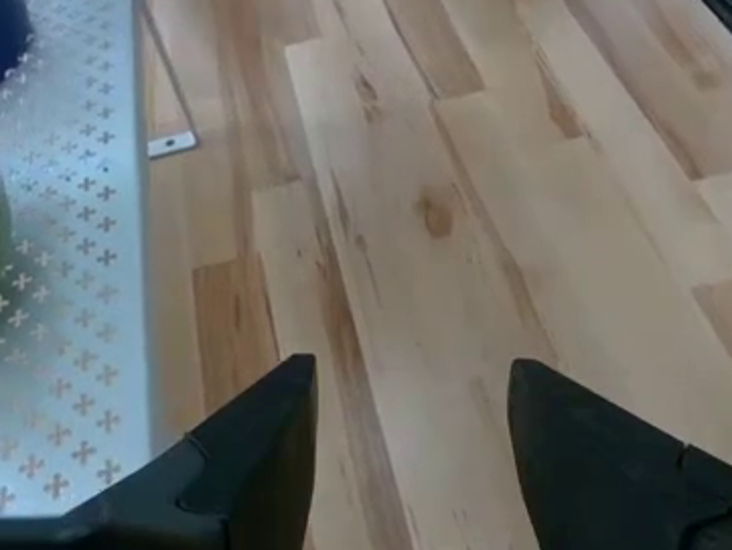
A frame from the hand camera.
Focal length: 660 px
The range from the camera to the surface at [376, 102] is 47.3 centimeters.
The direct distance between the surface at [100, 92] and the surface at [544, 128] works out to 28.1 centimeters.
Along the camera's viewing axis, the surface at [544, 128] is 44.0 centimeters out.
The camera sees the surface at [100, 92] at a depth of 29.4 centimeters.
